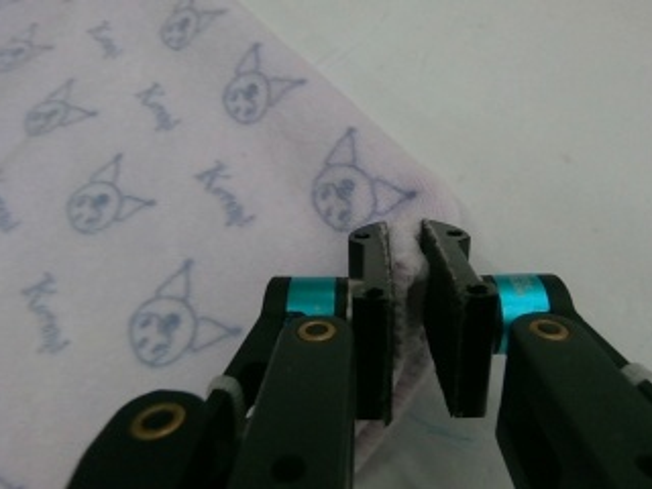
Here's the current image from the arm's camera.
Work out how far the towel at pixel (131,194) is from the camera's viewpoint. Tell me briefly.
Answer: 148 mm, roughly.
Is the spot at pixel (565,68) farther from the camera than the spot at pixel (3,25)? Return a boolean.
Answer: false
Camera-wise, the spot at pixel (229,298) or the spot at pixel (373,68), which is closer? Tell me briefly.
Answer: The spot at pixel (229,298), it seems.
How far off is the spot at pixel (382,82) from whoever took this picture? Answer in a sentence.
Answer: The camera is 150 mm from the spot at pixel (382,82).
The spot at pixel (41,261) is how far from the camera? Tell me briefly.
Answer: Estimated at 143 mm.
